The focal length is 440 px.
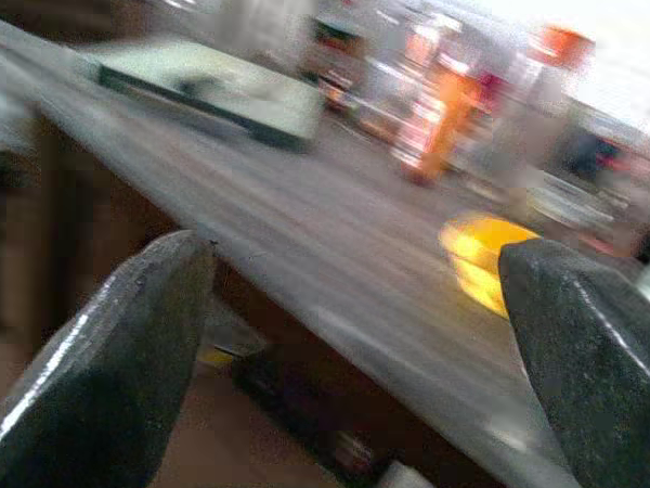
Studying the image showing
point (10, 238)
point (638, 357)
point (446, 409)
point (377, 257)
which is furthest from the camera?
point (10, 238)

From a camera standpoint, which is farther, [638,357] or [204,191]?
[204,191]

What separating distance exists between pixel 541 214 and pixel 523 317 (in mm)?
643

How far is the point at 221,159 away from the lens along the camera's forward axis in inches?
19.86

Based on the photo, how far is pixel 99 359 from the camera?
5.8 cm

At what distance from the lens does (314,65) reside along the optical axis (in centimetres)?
91.5

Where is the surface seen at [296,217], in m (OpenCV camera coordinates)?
(-0.029, -0.027, 0.437)

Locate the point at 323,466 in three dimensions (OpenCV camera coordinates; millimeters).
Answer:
(-5, 506, 1005)

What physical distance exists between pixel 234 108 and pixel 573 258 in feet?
1.914

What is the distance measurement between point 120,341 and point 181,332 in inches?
0.76

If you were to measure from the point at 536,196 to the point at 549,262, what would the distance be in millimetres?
612

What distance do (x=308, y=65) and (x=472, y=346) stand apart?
76.0cm

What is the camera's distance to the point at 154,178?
1.370 feet

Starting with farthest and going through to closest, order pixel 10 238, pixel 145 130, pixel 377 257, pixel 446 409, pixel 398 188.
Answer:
pixel 10 238 → pixel 398 188 → pixel 145 130 → pixel 377 257 → pixel 446 409

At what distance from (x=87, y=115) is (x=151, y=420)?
20.66 inches

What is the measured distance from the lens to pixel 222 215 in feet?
1.306

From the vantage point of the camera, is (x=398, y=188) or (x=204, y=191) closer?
(x=204, y=191)

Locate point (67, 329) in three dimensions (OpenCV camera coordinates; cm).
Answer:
(-3.6, 1.2, 6.1)

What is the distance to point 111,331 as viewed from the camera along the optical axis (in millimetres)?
61

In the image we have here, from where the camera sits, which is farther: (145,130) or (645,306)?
(145,130)

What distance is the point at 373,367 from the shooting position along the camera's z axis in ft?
0.938

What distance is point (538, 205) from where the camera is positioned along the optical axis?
62.7 cm

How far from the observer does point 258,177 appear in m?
0.495
